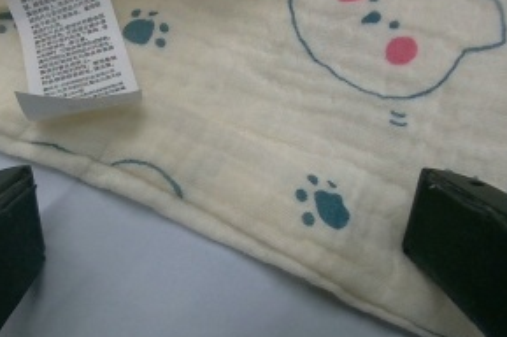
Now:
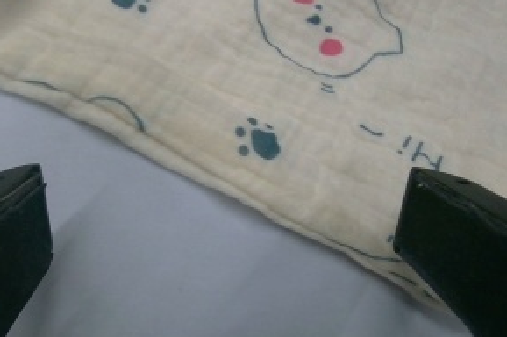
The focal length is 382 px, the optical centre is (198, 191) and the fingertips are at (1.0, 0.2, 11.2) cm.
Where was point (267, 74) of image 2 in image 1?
[319, 109]
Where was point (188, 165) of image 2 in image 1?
[240, 237]
